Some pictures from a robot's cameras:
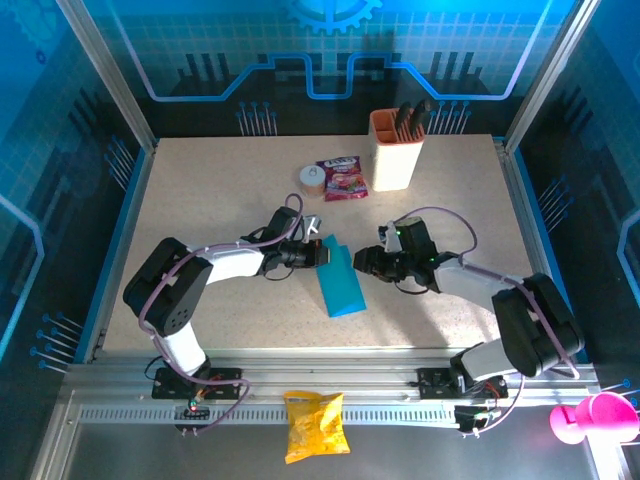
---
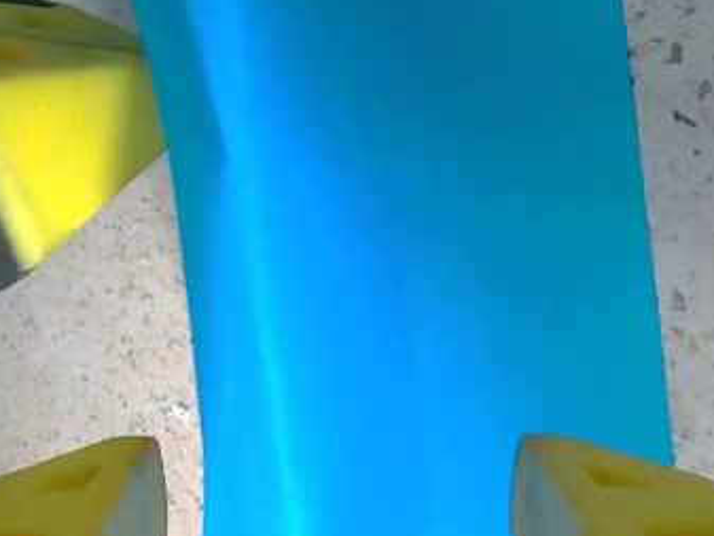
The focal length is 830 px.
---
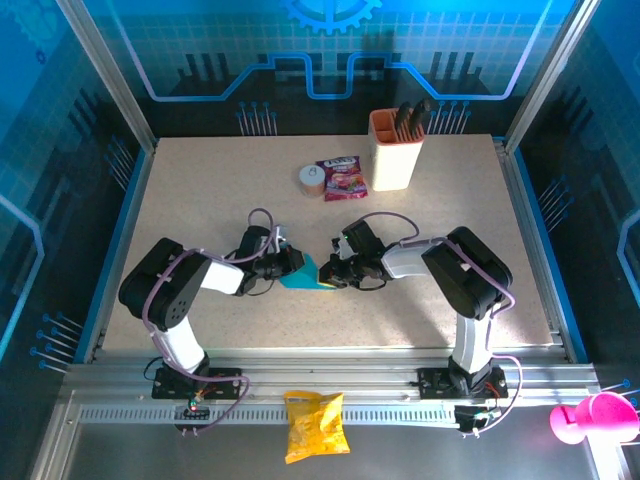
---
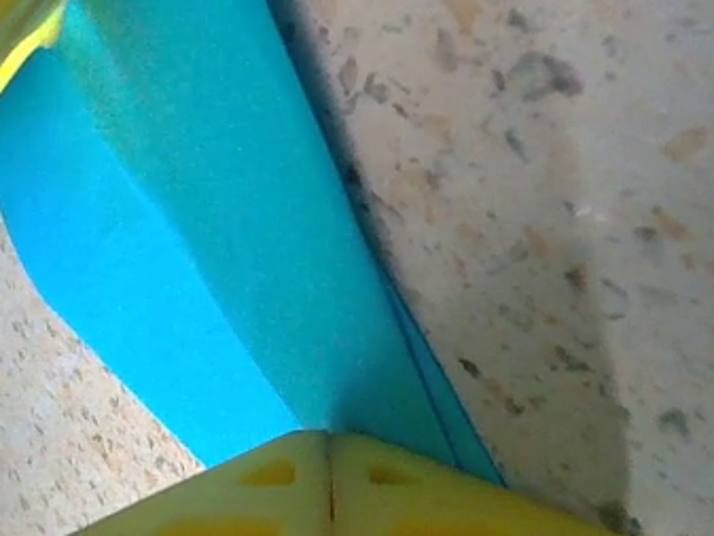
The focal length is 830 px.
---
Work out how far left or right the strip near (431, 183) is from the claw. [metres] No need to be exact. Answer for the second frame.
right: 0.02 m
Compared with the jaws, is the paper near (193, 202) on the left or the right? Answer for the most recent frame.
left
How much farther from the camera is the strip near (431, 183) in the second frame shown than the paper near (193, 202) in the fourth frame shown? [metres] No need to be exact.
0.07 m
